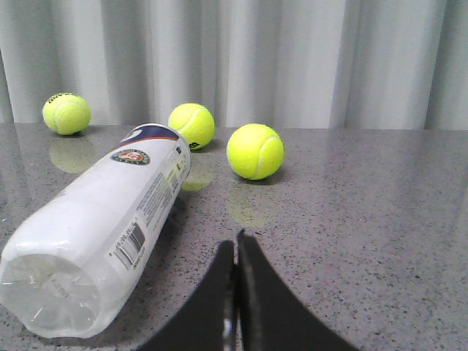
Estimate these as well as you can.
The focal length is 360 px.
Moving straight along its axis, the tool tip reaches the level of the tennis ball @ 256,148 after 28.4 centimeters.
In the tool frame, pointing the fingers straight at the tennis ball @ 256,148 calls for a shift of 2.2 centimeters right and 4.9 centimeters down.
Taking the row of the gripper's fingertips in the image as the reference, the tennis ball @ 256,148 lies above it.
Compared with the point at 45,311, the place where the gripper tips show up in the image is higher.
